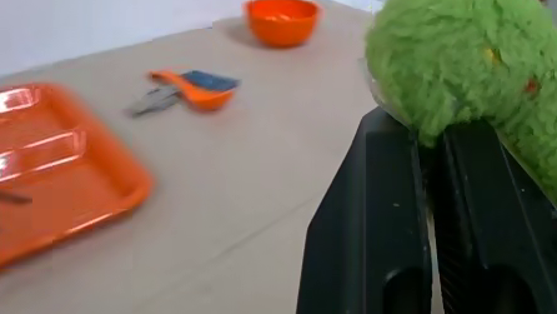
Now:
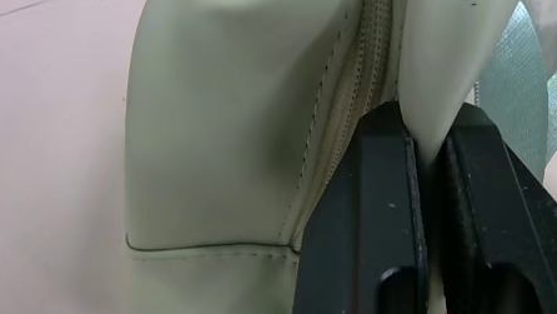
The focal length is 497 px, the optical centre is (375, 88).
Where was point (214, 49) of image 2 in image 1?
out of view
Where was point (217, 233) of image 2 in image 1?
out of view
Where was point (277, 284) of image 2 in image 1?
out of view
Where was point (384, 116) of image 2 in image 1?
on the gripper
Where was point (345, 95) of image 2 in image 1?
out of view
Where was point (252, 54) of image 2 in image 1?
out of view
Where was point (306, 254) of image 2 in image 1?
on the gripper
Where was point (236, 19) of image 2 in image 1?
out of view
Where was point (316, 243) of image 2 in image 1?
on the gripper
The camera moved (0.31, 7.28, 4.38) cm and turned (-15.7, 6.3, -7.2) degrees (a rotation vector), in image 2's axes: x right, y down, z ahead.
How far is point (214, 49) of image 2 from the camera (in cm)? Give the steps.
Match in image 1: out of view, so can't triangulate
Depth ~ 9.7 cm
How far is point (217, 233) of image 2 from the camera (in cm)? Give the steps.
Match in image 1: out of view, so can't triangulate
Depth ~ 11.3 cm
